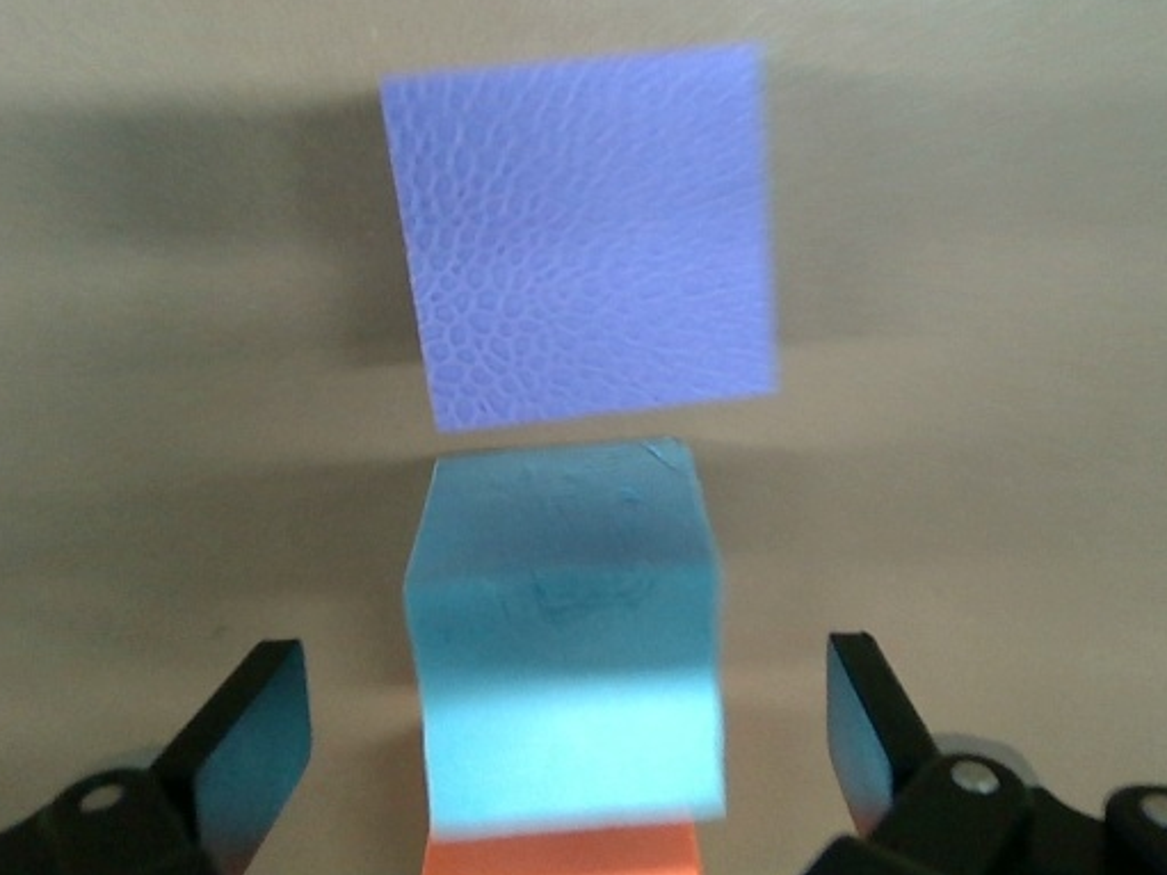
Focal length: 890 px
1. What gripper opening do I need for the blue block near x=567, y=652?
The physical width of the blue block near x=567, y=652 comes out to 5.3 cm.
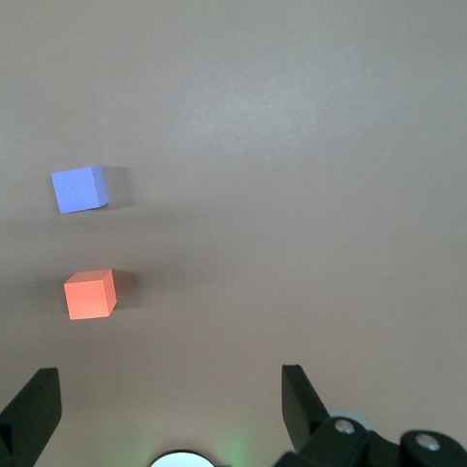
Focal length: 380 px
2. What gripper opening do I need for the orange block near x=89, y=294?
The physical width of the orange block near x=89, y=294 comes out to 7.9 cm.
